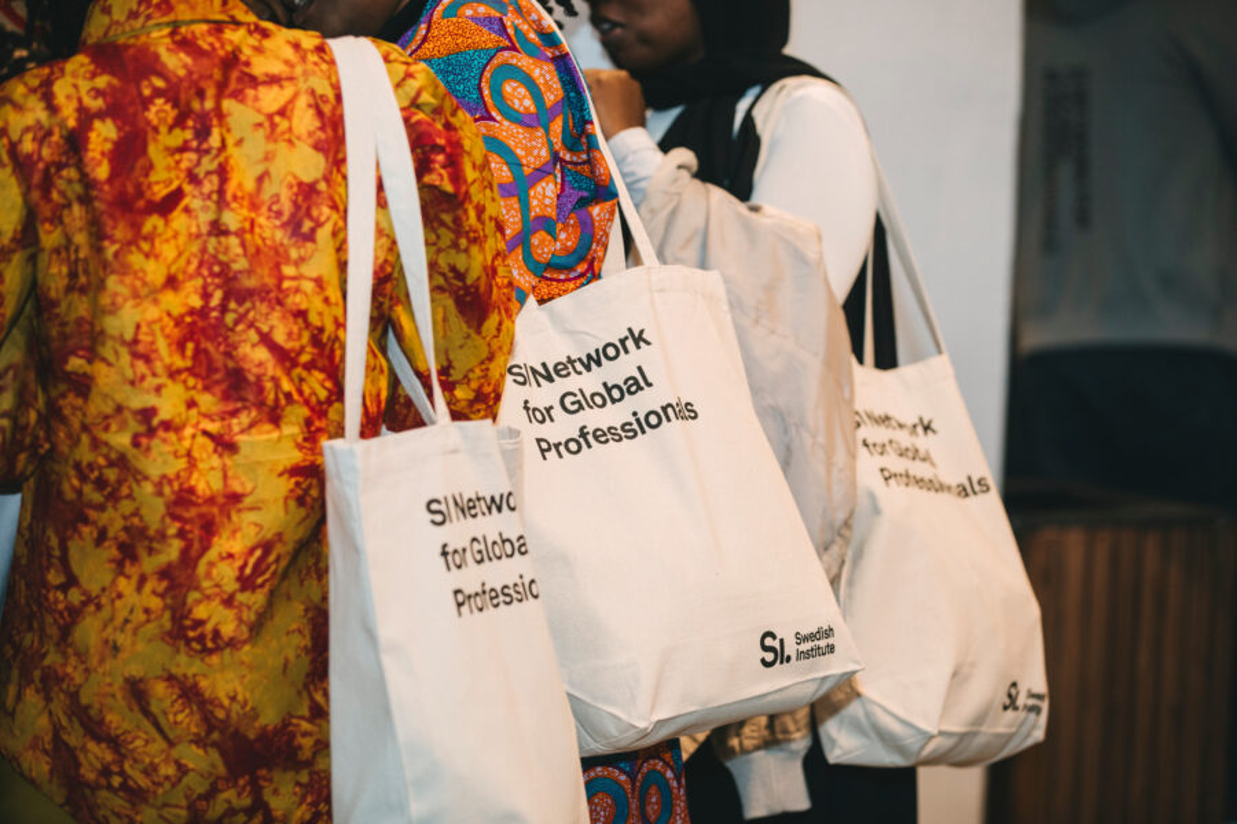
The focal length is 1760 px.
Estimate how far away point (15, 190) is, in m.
1.547
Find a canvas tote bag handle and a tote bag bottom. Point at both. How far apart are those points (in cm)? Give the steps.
Canvas tote bag handle: pixel (404, 208), depth ~ 163.6 cm
Tote bag bottom: pixel (659, 731), depth ~ 174.5 cm
Difference in the image plane ~ 56.1 cm
Depth difference = 174.5 - 163.6 = 10.9 cm
Straight-line distance = sqrt(difference in the image plane**2 + depth difference**2) = sqrt(56.1**2 + 10.9**2) = 57.1 cm
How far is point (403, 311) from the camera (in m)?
1.681
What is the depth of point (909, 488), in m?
2.192
